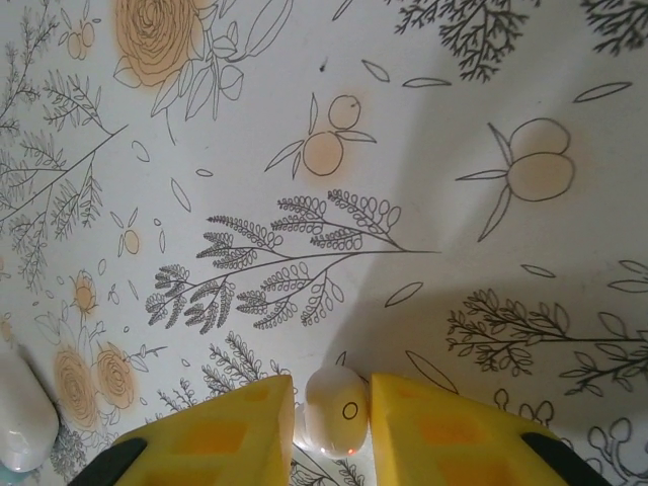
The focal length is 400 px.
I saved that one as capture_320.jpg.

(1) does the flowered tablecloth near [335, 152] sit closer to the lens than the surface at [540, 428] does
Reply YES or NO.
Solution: NO
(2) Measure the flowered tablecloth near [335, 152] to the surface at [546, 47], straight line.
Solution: Somewhere around 4.7 centimetres.
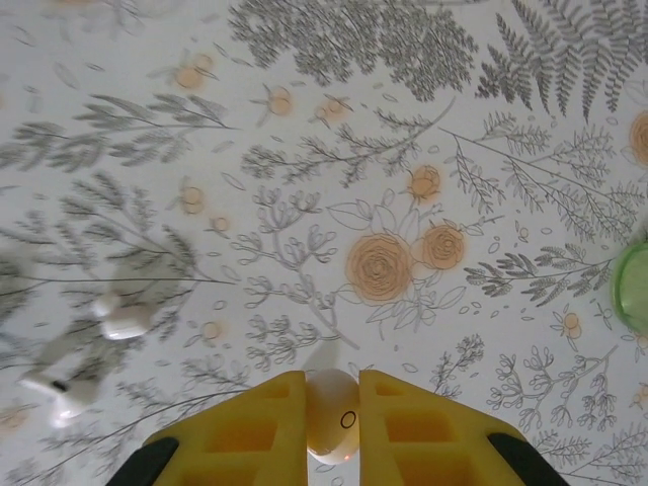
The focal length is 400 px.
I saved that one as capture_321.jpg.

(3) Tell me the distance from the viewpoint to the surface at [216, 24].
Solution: That's 20.3 centimetres.
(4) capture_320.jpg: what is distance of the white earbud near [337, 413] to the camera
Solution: I'd say 9.1 centimetres.
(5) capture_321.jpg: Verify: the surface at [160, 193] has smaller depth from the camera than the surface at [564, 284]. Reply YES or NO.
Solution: YES
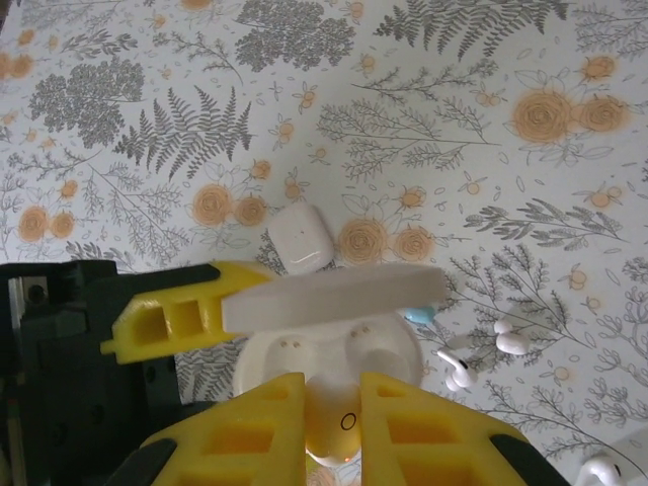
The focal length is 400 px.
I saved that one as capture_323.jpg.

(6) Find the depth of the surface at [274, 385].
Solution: Its depth is about 8.4 centimetres.
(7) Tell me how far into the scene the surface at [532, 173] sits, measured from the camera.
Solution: Looks like 30.5 centimetres.
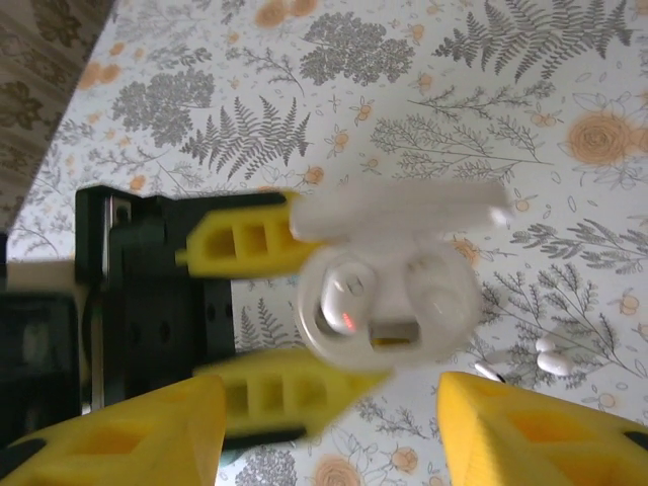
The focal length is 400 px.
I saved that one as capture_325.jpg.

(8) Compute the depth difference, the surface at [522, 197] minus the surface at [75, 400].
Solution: Around 19.1 centimetres deeper.
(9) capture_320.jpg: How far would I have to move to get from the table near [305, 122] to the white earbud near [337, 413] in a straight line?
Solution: Just about 7.0 centimetres.
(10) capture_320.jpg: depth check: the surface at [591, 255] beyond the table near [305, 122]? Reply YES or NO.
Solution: NO
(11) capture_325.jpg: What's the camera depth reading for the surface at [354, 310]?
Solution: I'd say 11.5 centimetres.
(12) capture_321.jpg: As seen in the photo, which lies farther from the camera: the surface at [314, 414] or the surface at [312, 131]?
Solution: It's the surface at [312, 131].
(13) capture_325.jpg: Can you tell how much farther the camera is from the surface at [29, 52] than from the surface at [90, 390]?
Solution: By about 42.8 centimetres.
